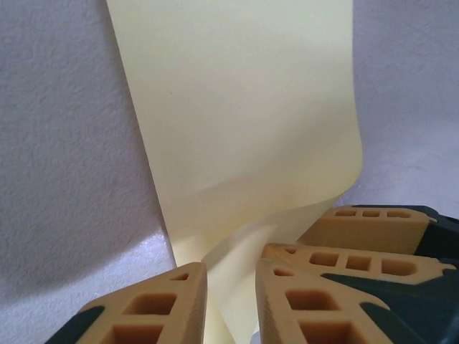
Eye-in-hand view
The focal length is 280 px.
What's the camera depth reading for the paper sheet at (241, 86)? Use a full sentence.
From where the picture was taken, the paper sheet is about 4.3 in away.
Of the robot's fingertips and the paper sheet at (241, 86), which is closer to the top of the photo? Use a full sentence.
The paper sheet at (241, 86) is closer to the top edge than the robot's fingertips.
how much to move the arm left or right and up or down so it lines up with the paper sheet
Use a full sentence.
To center the paper sheet on the tool axis, the gripper moves 0.2 in to the right and 2.1 in up.
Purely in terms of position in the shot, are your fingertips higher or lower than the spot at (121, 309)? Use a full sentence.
In the shot, the fingertips appear higher than the spot at (121, 309).
